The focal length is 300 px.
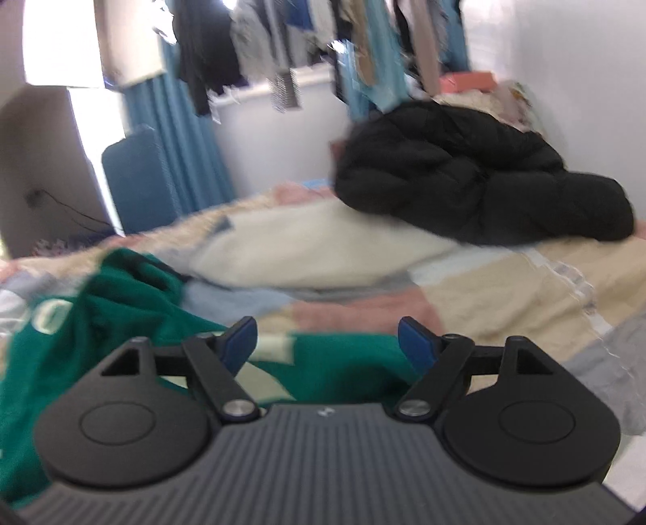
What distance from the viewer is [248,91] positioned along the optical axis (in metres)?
2.139

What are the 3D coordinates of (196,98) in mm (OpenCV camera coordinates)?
(-655, -766, 1244)

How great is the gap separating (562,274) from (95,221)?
1.949 meters

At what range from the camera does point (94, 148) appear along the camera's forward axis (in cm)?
123.0

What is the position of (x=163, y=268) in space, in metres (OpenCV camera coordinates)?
(-0.317, 0.031, 0.515)

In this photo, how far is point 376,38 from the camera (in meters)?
1.304

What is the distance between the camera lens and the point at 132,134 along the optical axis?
1.240m

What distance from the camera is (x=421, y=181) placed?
1.624 feet

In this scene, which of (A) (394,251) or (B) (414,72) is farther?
(B) (414,72)

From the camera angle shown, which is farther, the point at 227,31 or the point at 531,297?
the point at 227,31

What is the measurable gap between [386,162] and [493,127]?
1.086 feet

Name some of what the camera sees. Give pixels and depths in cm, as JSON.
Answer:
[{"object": "black jacket", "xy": [477, 178], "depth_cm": 51.8}]

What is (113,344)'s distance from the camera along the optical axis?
30.4cm

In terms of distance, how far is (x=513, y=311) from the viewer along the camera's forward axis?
288 mm

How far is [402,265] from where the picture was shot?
0.470 metres

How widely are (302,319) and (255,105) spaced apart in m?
2.302

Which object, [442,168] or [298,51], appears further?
[298,51]

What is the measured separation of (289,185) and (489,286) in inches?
25.10
